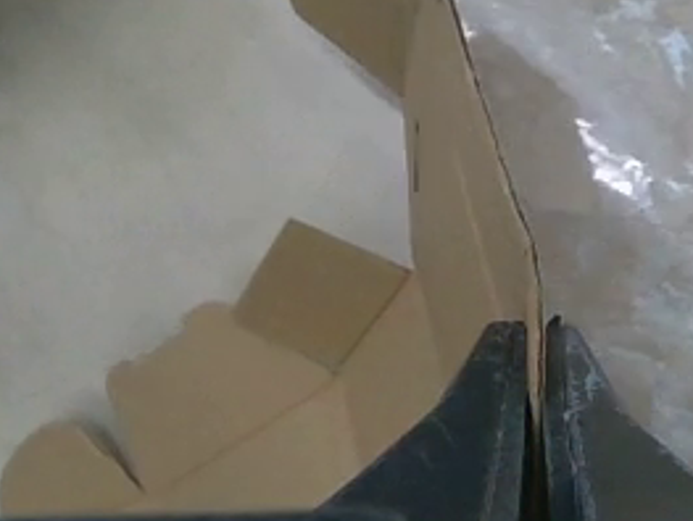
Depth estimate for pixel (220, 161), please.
41.3 centimeters

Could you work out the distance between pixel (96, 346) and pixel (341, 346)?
12.0 centimeters

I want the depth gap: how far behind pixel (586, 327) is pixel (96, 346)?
7.1 centimeters

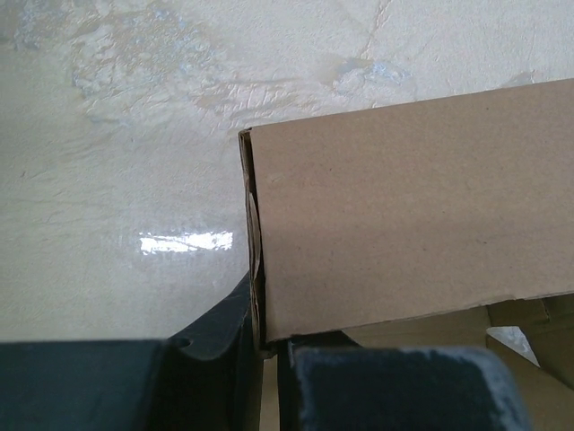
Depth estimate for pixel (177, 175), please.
19.8 centimeters

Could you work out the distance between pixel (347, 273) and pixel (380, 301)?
0.9 centimeters

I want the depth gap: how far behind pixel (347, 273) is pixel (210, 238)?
11.3 centimeters

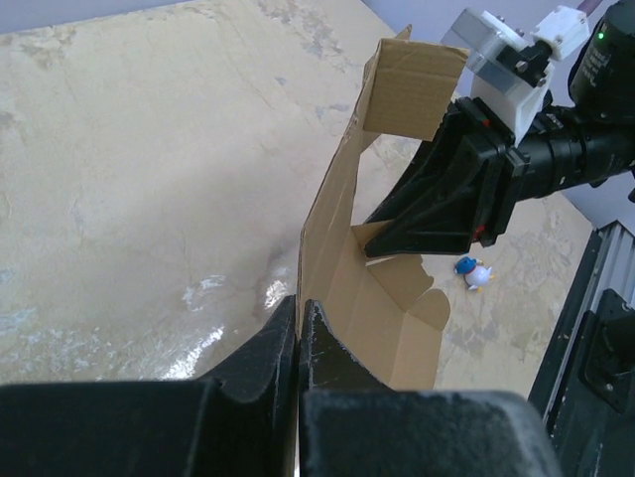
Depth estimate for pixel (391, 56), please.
16.9 centimeters

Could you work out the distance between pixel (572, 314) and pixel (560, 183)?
39.1 centimeters

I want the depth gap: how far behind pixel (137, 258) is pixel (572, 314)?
21.4 centimeters

